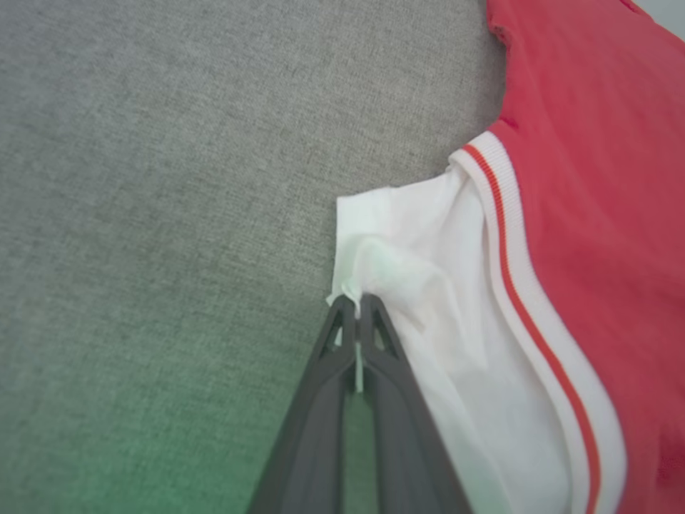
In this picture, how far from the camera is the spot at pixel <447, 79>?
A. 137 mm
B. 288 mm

A.

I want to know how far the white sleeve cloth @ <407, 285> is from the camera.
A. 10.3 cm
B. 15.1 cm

A.

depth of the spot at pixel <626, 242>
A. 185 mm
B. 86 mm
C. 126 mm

C.

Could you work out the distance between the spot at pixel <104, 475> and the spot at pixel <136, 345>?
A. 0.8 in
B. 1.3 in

B.

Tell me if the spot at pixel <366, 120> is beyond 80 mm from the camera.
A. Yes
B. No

A.

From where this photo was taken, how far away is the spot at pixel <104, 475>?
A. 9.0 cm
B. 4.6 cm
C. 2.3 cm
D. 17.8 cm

A.

